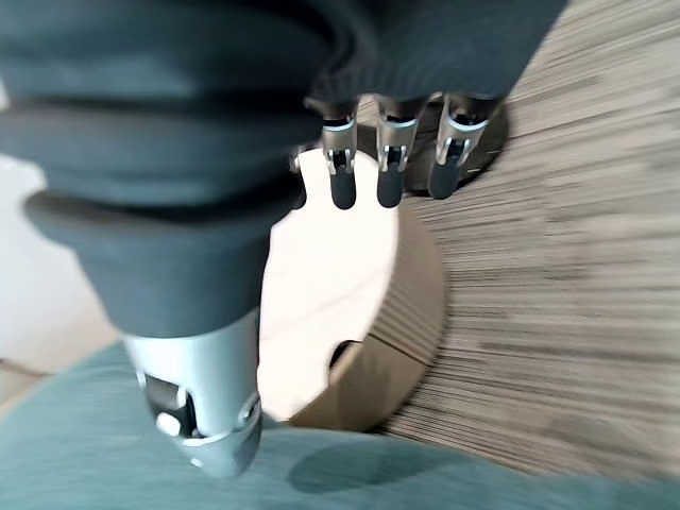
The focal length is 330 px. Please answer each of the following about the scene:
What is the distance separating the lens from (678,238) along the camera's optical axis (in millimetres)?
487

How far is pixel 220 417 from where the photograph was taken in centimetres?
8.0

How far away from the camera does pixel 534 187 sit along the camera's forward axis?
0.65m

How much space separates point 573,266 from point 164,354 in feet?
2.13

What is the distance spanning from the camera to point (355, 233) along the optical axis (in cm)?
48.7

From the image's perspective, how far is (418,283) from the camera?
1.672 feet

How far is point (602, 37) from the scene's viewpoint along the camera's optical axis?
701 mm

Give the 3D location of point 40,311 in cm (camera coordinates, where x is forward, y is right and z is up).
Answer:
(61.1, -51.8, -7.4)

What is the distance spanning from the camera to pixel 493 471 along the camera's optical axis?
0.13m

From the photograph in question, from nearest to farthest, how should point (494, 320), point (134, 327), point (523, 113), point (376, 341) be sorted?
1. point (134, 327)
2. point (376, 341)
3. point (494, 320)
4. point (523, 113)

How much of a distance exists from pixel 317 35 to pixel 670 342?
24.46 inches

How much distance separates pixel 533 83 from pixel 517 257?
1.462 feet

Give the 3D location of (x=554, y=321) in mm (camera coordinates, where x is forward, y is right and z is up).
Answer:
(526, 359, -79)

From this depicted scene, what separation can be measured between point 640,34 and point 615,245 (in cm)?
48.7

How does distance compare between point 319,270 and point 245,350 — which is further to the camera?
point 319,270

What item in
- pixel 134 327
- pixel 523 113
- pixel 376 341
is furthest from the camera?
pixel 523 113

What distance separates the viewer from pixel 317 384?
0.41 meters

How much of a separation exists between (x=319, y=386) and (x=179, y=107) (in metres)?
0.40

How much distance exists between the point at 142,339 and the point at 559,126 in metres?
0.85

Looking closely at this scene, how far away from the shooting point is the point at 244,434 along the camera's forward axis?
0.09 metres

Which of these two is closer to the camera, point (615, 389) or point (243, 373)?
point (243, 373)

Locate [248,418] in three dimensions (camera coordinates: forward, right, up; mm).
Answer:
(86, -20, -38)
